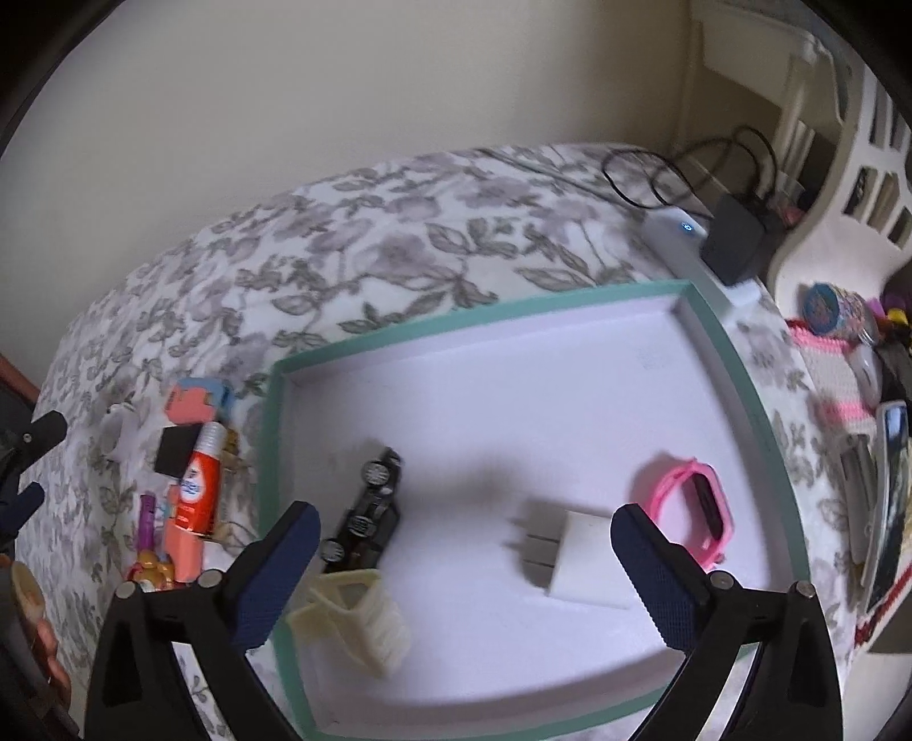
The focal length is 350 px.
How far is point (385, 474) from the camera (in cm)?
16.3
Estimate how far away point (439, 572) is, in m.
0.169
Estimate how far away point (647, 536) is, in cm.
8.3
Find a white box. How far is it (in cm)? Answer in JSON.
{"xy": [678, 236], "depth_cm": 22.6}
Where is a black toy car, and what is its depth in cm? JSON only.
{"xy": [367, 507], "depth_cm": 15.8}
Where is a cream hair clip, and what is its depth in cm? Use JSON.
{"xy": [356, 618], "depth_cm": 12.2}
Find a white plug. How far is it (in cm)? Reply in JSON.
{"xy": [575, 561], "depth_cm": 13.8}
